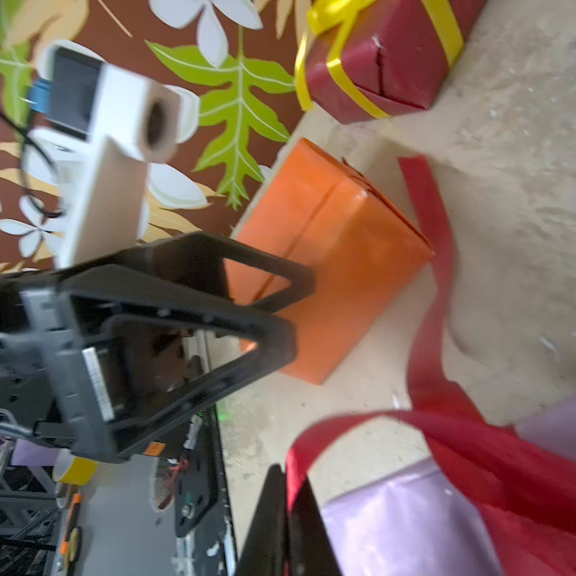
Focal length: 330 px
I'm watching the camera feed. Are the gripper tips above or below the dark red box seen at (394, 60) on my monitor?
below
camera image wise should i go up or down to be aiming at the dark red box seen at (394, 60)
up
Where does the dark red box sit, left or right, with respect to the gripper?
right
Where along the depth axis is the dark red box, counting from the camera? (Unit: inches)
10.0 in
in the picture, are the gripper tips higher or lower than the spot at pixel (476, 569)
higher
